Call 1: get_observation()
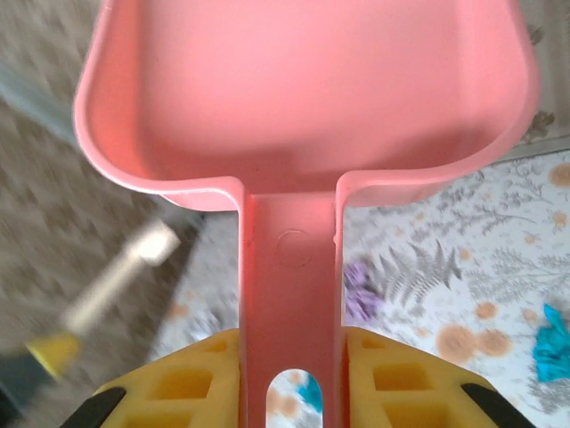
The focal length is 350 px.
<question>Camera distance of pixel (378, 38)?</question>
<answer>Roughly 13.1 centimetres.</answer>
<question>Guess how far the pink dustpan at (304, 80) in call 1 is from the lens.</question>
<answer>That's 13.2 centimetres.</answer>
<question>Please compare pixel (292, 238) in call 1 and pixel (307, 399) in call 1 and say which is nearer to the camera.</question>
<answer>Pixel (292, 238) in call 1 sits closer.</answer>
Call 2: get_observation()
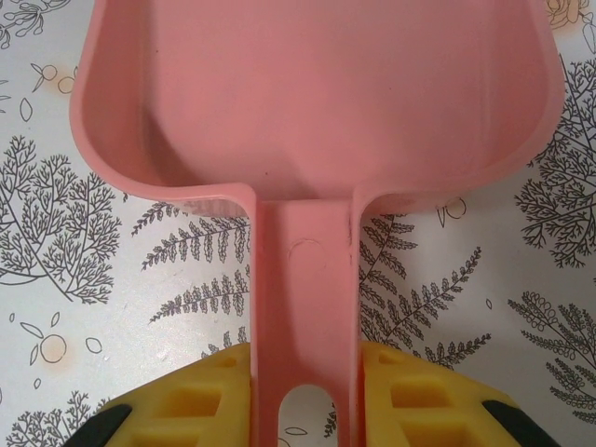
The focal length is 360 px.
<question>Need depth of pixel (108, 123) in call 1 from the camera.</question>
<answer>That's 11.5 centimetres.</answer>
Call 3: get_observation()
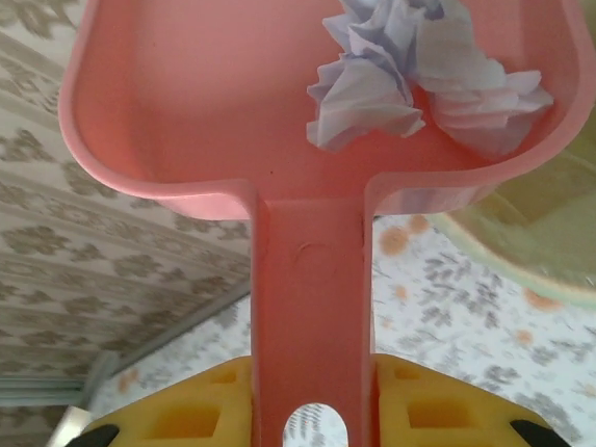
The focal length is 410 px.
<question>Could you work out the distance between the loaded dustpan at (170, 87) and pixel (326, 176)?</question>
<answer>approx 6.1 centimetres</answer>
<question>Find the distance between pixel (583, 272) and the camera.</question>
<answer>I'd say 14.1 centimetres.</answer>
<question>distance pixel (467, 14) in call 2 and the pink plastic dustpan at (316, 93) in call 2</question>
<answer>6.2 centimetres</answer>
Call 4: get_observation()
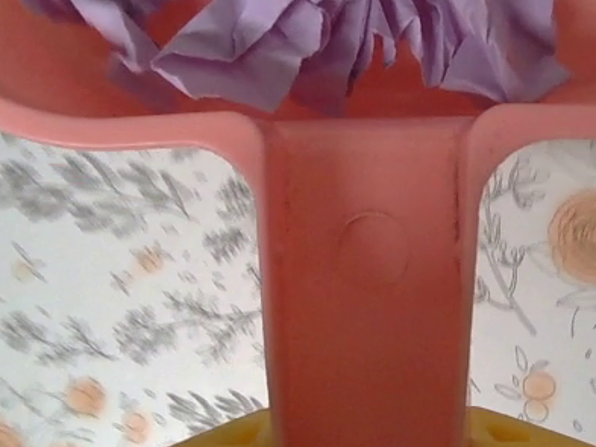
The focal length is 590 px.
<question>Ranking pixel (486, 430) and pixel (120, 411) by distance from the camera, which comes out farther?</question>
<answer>Pixel (120, 411) is farther.</answer>
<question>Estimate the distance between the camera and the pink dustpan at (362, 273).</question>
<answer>Estimated at 6.9 centimetres.</answer>
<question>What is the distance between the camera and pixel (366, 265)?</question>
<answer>6.9 centimetres from the camera.</answer>
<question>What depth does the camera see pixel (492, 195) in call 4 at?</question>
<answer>Around 23.8 centimetres.</answer>
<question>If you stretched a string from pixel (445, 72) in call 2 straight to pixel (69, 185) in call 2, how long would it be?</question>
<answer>Around 14.0 centimetres, point to point.</answer>
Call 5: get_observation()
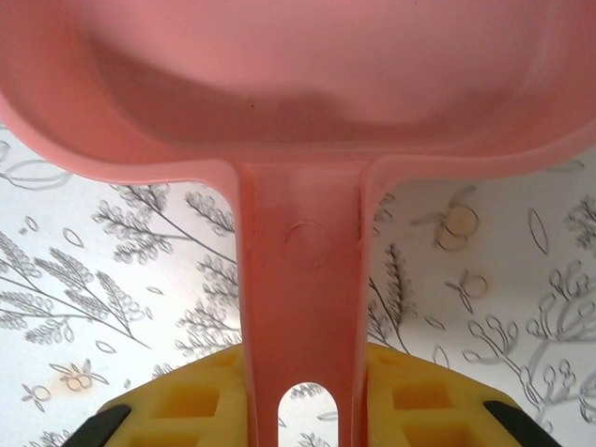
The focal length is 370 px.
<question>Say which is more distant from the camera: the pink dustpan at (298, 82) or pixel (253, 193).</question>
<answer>The pink dustpan at (298, 82) is farther.</answer>
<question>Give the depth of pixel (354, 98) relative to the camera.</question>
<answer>Depth: 9.8 centimetres.</answer>
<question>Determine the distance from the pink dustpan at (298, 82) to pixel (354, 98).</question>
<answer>That's roughly 1.5 centimetres.</answer>
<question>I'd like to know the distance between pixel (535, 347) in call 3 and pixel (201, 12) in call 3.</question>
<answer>It comes to 41.1 centimetres.</answer>
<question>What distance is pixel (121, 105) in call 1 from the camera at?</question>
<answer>It's 12.4 centimetres away.</answer>
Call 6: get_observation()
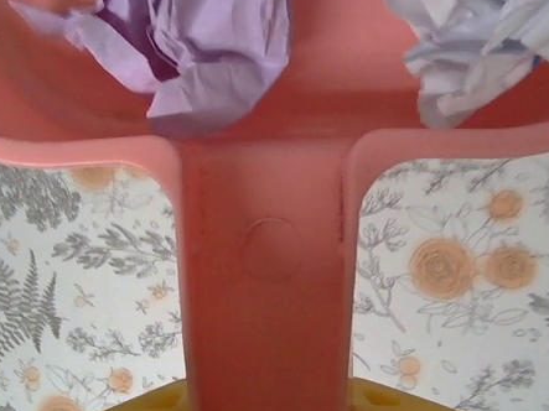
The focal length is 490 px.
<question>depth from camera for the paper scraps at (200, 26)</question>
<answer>9.5 centimetres.</answer>
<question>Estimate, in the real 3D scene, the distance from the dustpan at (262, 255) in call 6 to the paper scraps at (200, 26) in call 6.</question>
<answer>It's about 5.2 centimetres.</answer>
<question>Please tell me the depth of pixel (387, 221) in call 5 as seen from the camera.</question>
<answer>About 10.3 centimetres from the camera.</answer>
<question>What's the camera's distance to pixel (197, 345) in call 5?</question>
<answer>Depth: 11.6 centimetres.</answer>
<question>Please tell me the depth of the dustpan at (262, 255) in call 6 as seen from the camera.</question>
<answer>It's about 6.9 centimetres away.</answer>
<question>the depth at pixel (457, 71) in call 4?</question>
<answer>The camera is 9.4 centimetres from pixel (457, 71) in call 4.</answer>
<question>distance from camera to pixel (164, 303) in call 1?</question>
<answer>Roughly 88.9 centimetres from the viewpoint.</answer>
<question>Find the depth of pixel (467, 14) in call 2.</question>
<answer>About 13.1 centimetres from the camera.</answer>
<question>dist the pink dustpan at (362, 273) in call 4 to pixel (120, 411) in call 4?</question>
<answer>roughly 23.9 centimetres</answer>
